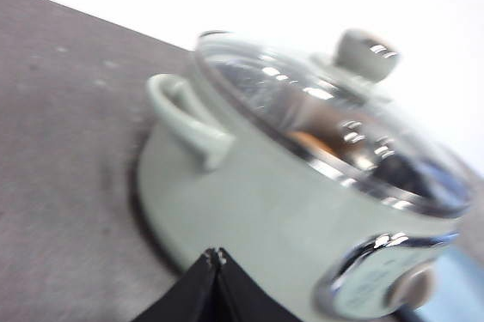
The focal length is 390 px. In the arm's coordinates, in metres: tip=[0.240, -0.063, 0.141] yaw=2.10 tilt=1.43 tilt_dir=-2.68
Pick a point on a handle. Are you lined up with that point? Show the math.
Handle: pixel (187, 126)
Where the gripper would land if lowered vertically: below the image
Error right in the image ≈ -0.017 m
Error up in the image ≈ 0.105 m
Image right, in the arm's axes = (cos(yaw), sin(yaw)) = (cos(2.10), sin(2.10)) = (-0.505, 0.863)
Image up, in the arm's axes = (-sin(yaw), cos(yaw)) = (-0.863, -0.505)
Move = error right × image right + error up × image up = -0.017 × (-0.505, 0.863) + 0.105 × (-0.863, -0.505) = (-0.082, -0.068) m
Target = tip + move = (0.240, -0.063) + (-0.082, -0.068) = (0.158, -0.131) m
Distance to move = √((-0.082)² + (-0.068)²) = 0.107 m
Lined up (within 0.02 m)? 0.107 ≥ 0.02, so no
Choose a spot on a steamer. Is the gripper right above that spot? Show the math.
Steamer: pixel (260, 208)
Where the gripper would land if lowered vertically: below the image
Error right in the image ≈ 0.040 m
Error up in the image ≈ 0.090 m
Image right, in the arm's axes = (cos(yaw), sin(yaw)) = (cos(2.10), sin(2.10)) = (-0.505, 0.863)
Image up, in the arm's axes = (-sin(yaw), cos(yaw)) = (-0.863, -0.505)
Move = error right × image right + error up × image up = 0.040 × (-0.505, 0.863) + 0.090 × (-0.863, -0.505) = (-0.098, -0.011) m
Target = tip + move = (0.240, -0.063) + (-0.098, -0.011) = (0.142, -0.074) m
Distance to move = √((-0.098)² + (-0.011)²) = 0.099 m
Lined up (within 0.02 m)? 0.099 ≥ 0.02, so no
